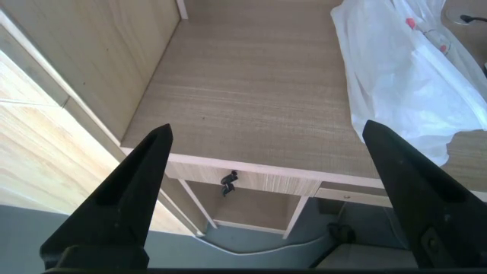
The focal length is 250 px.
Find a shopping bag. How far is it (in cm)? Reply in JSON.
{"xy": [403, 77], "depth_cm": 27.4}
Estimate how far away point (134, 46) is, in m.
0.381
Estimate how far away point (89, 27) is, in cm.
28.9
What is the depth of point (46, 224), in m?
1.065
